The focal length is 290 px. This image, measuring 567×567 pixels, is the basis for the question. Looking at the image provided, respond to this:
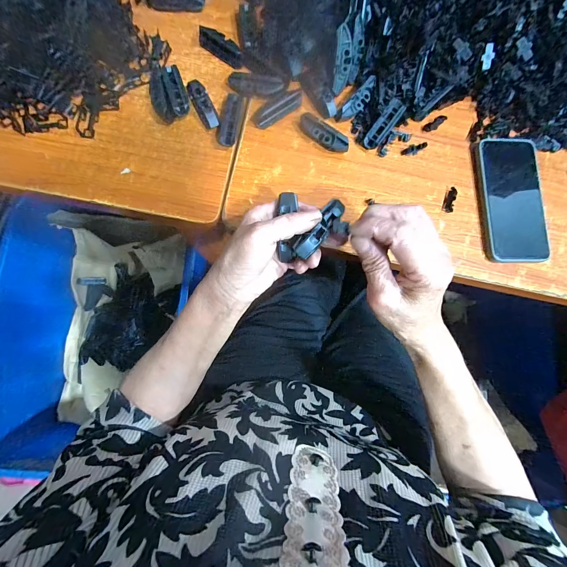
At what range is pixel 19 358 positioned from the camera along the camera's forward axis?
2.249 ft

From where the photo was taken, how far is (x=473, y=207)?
1.234 feet

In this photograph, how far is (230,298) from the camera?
29.3cm

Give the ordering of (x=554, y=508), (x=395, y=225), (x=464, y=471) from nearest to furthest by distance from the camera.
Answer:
(x=395, y=225)
(x=464, y=471)
(x=554, y=508)

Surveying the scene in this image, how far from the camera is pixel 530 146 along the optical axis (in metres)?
0.381

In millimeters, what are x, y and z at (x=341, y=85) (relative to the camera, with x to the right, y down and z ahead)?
(76, -260, 377)

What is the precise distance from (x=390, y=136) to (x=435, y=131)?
71 mm

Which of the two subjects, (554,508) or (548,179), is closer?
(548,179)

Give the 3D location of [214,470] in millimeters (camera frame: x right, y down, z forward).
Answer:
(-53, 144, 220)

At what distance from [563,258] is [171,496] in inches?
19.79

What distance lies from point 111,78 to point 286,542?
52.9 cm

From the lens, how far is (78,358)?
82.9cm

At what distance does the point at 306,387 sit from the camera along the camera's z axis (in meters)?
0.363

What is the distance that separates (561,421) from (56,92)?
3.519 ft

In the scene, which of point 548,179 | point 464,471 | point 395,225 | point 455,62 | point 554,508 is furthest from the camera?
point 554,508

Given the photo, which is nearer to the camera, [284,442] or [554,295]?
[284,442]

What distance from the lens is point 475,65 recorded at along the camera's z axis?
37.1 centimetres

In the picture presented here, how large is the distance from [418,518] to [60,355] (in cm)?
94.2

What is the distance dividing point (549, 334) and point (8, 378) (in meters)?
1.239

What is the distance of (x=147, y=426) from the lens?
0.974 feet

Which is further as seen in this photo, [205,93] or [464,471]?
[205,93]

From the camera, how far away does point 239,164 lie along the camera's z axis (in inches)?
14.36

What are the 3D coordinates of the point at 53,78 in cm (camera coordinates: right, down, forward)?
(-29.4, -26.2, 36.7)
